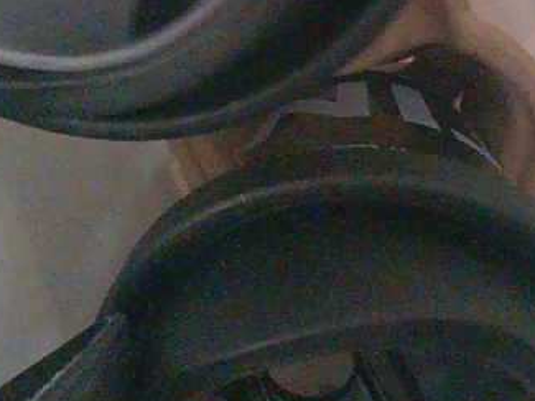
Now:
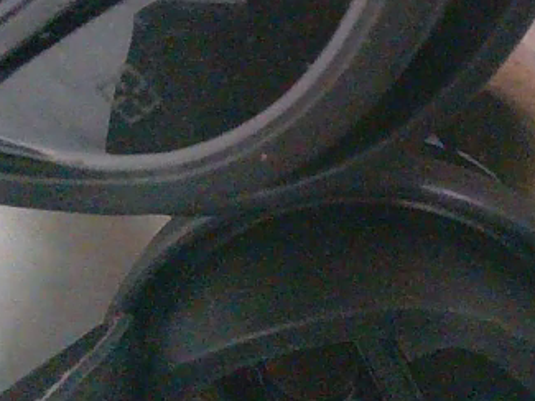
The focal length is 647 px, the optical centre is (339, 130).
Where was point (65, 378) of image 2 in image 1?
on the gripper
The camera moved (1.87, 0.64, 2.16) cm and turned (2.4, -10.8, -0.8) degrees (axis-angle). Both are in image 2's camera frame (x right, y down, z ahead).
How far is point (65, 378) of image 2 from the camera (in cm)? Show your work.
Same point in image 1: it moves with the camera, so can't triangulate
Estimated depth: about 7.2 cm
